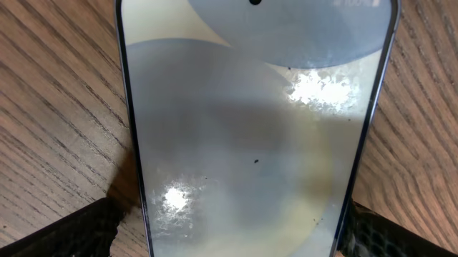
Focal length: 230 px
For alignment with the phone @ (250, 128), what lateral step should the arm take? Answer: Right by 8 millimeters
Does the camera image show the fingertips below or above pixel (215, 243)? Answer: Above
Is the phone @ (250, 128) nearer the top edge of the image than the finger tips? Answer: Yes
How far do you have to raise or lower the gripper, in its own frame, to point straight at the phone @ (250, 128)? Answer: Up by 37 millimeters
